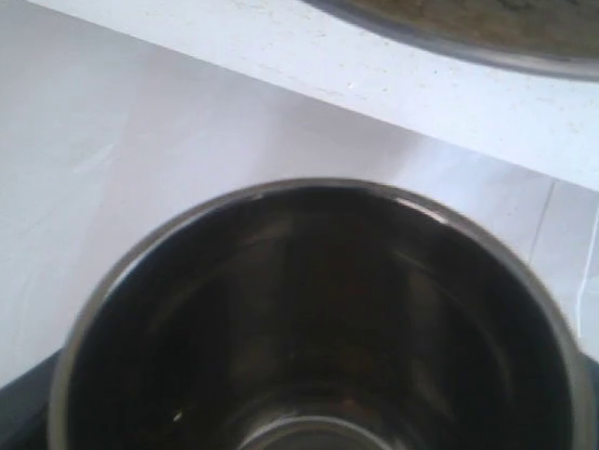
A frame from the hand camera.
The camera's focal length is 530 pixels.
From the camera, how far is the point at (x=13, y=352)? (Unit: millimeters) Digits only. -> 478
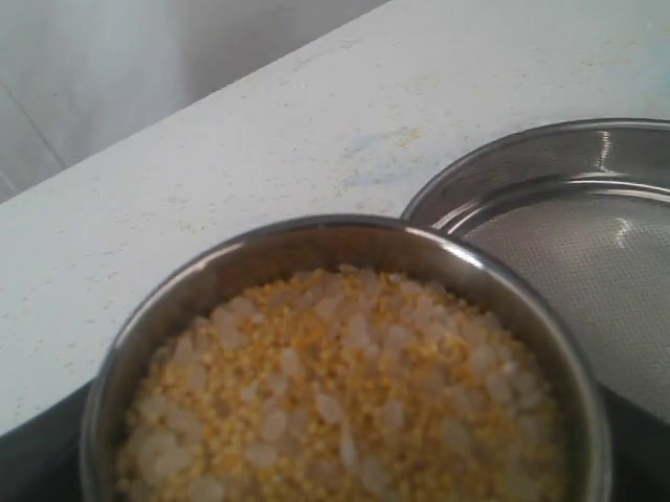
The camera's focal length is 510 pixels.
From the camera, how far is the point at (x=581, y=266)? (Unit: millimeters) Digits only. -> 263
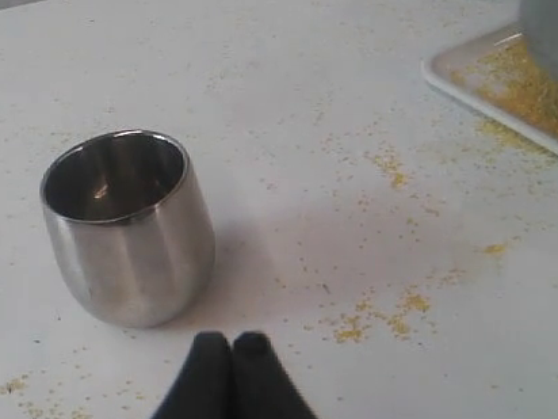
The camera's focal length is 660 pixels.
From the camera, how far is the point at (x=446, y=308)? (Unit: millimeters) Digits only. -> 313
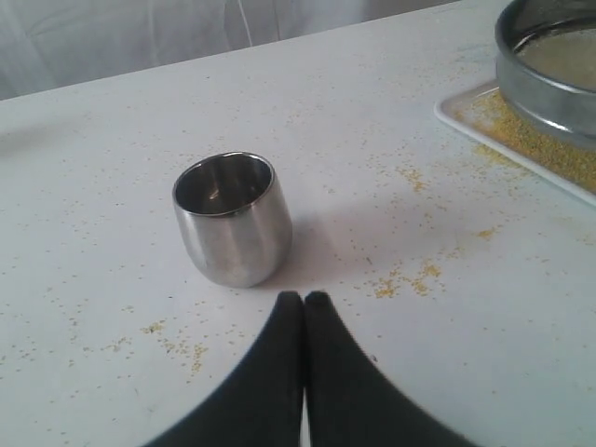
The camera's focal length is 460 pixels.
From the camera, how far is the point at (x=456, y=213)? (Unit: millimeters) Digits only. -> 349
